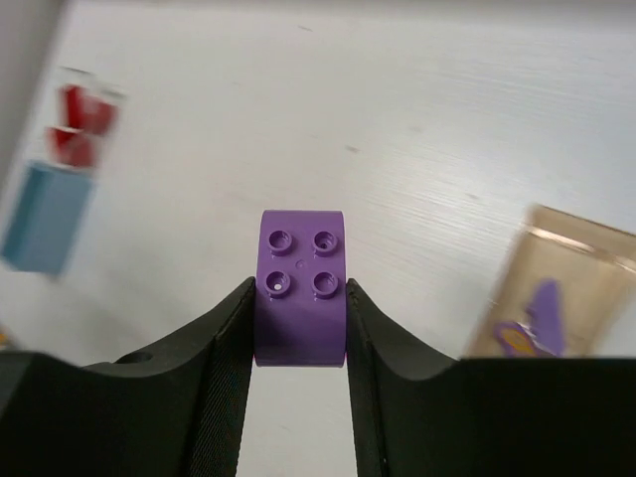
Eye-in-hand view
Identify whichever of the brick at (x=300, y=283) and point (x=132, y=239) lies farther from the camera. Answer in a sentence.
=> Of the pair the brick at (x=300, y=283) and point (x=132, y=239), the one farther out is point (x=132, y=239).
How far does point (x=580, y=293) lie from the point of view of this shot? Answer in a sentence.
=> The estimated depth of point (x=580, y=293) from the camera is 33.2 cm.
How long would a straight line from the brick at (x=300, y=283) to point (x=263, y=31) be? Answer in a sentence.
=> The Euclidean distance from the brick at (x=300, y=283) to point (x=263, y=31) measures 50.9 cm.
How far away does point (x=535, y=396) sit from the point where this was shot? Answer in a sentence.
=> The distance between the lens and point (x=535, y=396) is 3.2 cm.
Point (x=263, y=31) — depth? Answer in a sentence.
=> From the viewpoint of this photo, point (x=263, y=31) is 53.2 cm away.
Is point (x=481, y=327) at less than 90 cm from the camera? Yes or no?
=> yes
